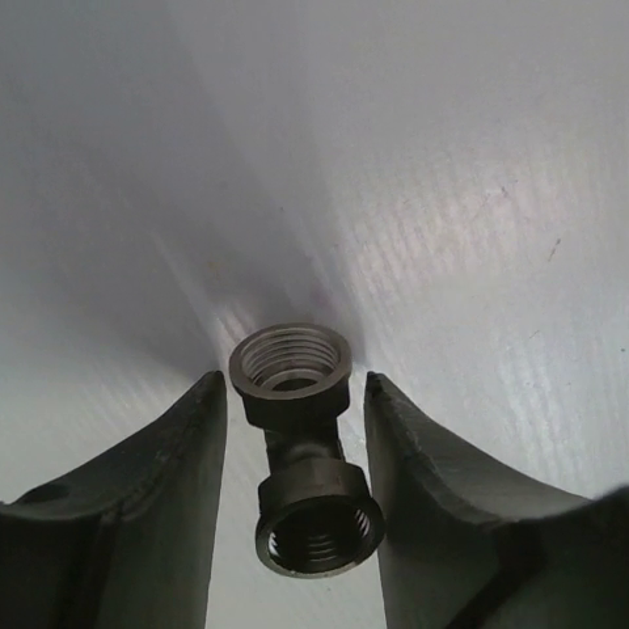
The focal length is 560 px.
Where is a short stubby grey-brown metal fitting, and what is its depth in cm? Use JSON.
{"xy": [320, 527], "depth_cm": 11.5}
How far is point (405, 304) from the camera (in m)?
0.146
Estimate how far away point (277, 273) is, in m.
0.135
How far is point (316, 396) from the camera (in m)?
0.118
